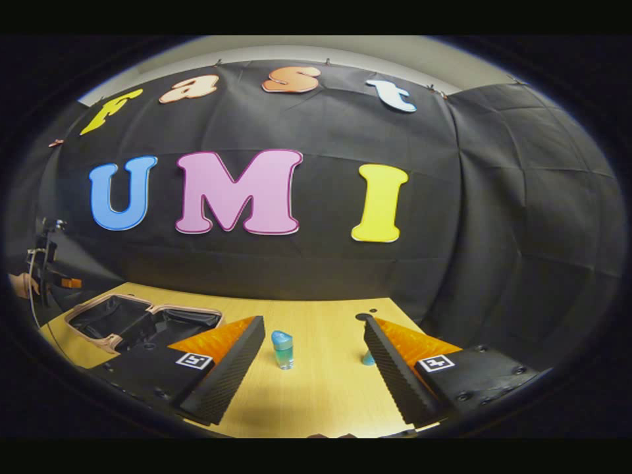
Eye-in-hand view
<question>Estimate the distance from the camera to pixel (x=368, y=384). In inches, please.</question>
<answer>Its depth is about 10.5 inches.</answer>
<question>How far back from pixel (x=282, y=149) is pixel (x=434, y=189) along the optical axis (inches)?</question>
<answer>Around 3.8 inches deeper.</answer>
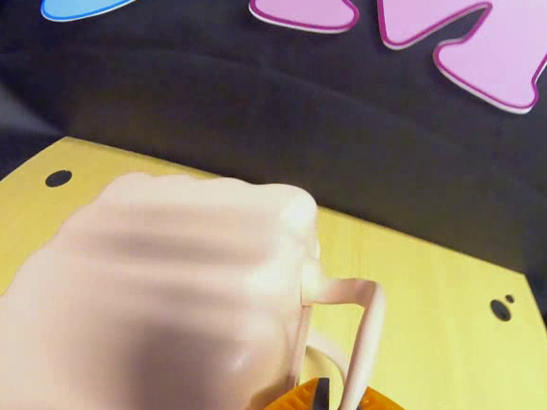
<question>Estimate the distance from the camera to pixel (x=392, y=234). In inches, please.</question>
<answer>Its depth is about 20.7 inches.</answer>
<question>How far back from pixel (x=324, y=323) is pixel (x=106, y=117) along the optical axis (inches)?</question>
<answer>Around 4.7 inches deeper.</answer>
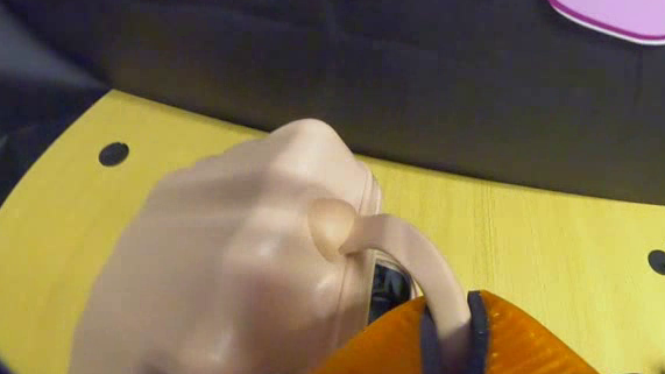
<question>Estimate the distance from the camera to pixel (x=515, y=154). In inches, please.</question>
<answer>Its depth is about 17.2 inches.</answer>
